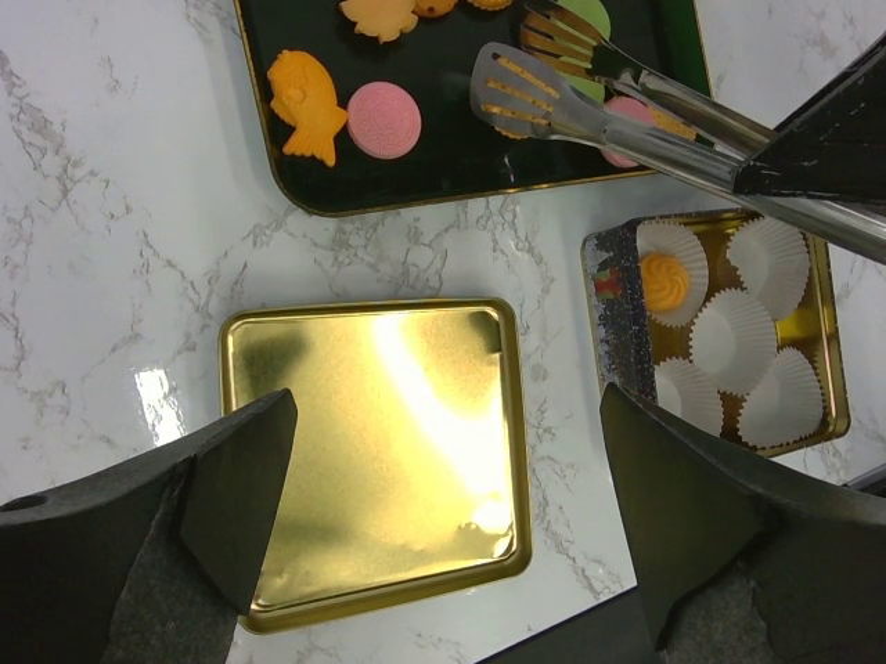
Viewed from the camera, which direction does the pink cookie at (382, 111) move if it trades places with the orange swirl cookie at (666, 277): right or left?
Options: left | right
right
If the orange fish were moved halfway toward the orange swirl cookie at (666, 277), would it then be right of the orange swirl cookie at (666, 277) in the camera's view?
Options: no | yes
no
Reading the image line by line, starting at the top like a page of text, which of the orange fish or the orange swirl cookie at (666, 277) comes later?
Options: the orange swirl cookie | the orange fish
the orange swirl cookie
